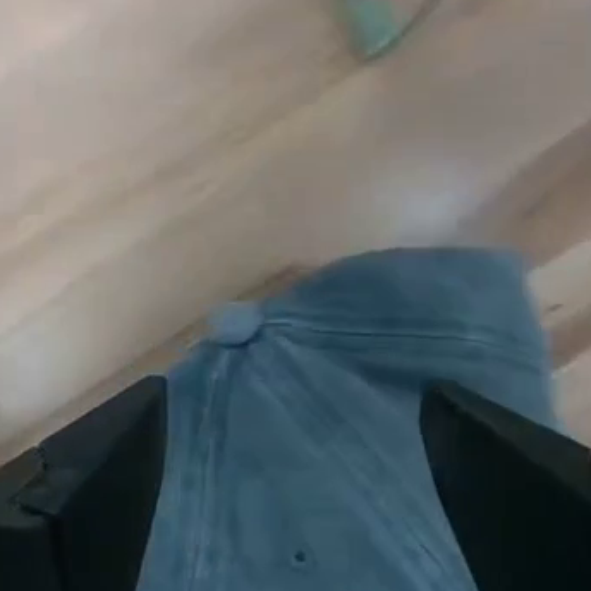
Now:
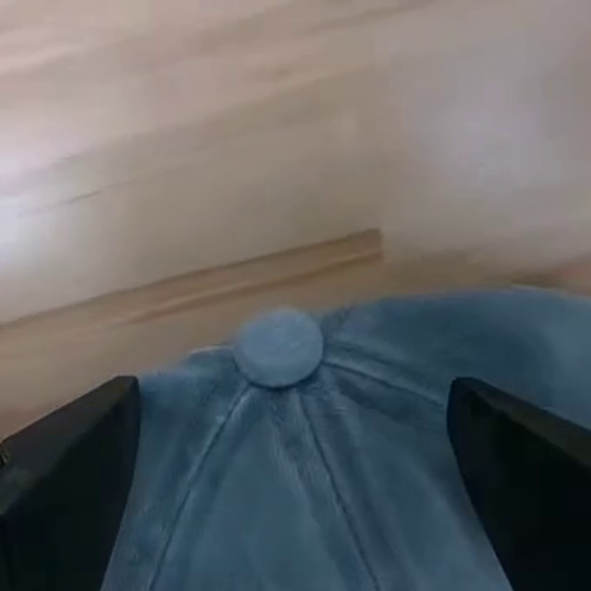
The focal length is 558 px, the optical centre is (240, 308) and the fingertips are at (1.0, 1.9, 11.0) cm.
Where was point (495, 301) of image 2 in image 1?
[368, 262]
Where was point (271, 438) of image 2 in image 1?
[248, 375]
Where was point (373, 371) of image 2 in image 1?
[298, 322]
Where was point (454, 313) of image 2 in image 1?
[344, 276]
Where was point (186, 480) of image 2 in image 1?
[204, 426]
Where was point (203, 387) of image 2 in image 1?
[198, 362]
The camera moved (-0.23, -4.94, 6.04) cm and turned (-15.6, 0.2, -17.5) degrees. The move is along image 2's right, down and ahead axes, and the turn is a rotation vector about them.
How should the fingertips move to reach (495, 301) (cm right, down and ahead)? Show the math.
In image 1: (368, 262)
Lens distortion: small
With the camera's turn undone = (368, 262) rotated by (15.6, -0.2, 17.5) degrees = (405, 148)
Disparity in y = 148 - 301 = -153 px
Pixels from centre = 148 - 308 = -160 px
Depth = (focal length * move down - pixels from centre * move ahead) / disparity = (558 * (-4.94) - (-160) * 6.04) / (-153) = (-2756.52 - (-966.4)) / (-153) = -1790.12 / (-153) = 11.7 cm
Right of the camera = (x - centre x) * depth / focal length = (495 - 240) * 11.7 / 558 = 5.3 cm
Down from the camera = (y - centre y) * depth / focal length = (301 - 308) * 11.7 / 558 = -0.1 cm
From the fingertips = (right, down, depth) - fingertips = (5.3, -0.1, 11.7) - (1.0, 1.9, 11.0) = (4.3, -2.0, 0.7) cm
Between the fingers? maybe
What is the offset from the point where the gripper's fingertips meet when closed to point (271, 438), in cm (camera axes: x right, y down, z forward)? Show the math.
In image 1: (248, 375)
Lens distortion: small
With the camera's turn undone = (248, 375) rotated by (15.6, -0.2, 17.5) degrees = (249, 223)
Disparity in y = 223 - 438 = -215 px
Pixels from centre = 223 - 308 = -85 px
Depth = (focal length * move down - pixels from centre * move ahead) / disparity = (558 * (-4.94) - (-85) * 6.04) / (-215) = (-2756.52 - (-513.4)) / (-215) = -2243.12 / (-215) = 10.4 cm
Right of the camera = (x - centre x) * depth / focal length = (271 - 240) * 10.4 / 558 = 0.6 cm
Down from the camera = (y - centre y) * depth / focal length = (438 - 308) * 10.4 / 558 = 2.4 cm
From the fingertips = (right, down, depth) - fingertips = (0.6, 2.4, 10.4) - (1.0, 1.9, 11.0) = (-0.4, 0.5, -0.6) cm
Between the fingers? yes
